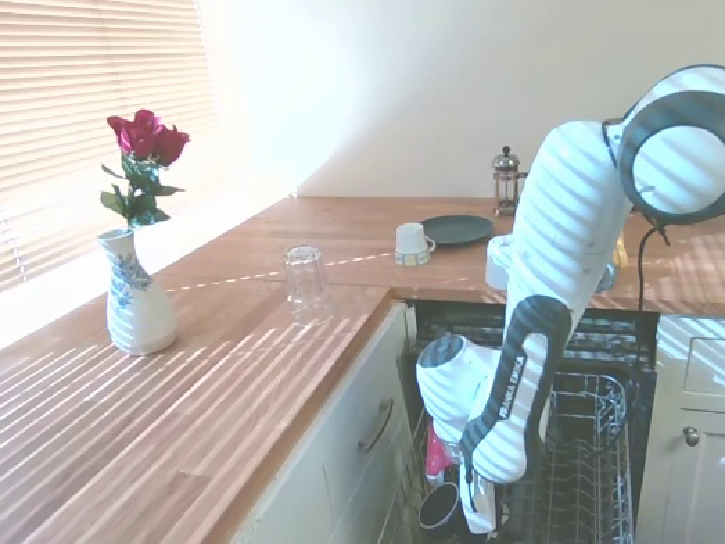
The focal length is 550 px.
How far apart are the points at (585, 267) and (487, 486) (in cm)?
37.8
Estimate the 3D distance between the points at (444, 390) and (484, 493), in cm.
15.9
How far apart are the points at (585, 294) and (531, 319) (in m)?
0.065
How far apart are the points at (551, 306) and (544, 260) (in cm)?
5.0
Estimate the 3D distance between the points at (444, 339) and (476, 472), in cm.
19.3
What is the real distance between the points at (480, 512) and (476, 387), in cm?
17.1
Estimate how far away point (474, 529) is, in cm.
75.5
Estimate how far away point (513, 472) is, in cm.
65.6
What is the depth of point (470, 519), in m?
0.749
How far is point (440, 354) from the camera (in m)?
0.731
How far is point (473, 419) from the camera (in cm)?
75.1
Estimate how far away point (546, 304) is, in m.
0.582
